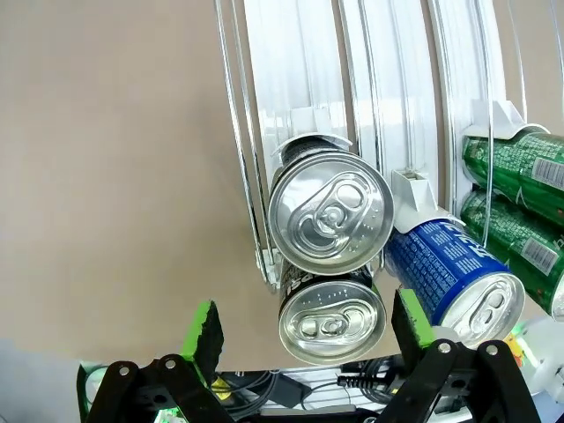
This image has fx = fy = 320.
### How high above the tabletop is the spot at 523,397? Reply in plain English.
It's 20.0 cm up.

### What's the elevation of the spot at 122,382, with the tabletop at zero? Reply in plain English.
Its height is 18.2 cm.

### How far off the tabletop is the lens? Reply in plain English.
It's 24.4 cm up.

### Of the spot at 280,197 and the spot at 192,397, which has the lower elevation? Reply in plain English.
It's the spot at 280,197.

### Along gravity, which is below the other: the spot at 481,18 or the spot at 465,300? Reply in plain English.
The spot at 481,18 is lower.

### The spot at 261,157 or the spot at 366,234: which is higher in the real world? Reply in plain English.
It's the spot at 366,234.

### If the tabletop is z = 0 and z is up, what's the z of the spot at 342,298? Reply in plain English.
Its height is 12.3 cm.

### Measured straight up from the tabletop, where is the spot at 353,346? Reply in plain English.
Its height is 12.5 cm.

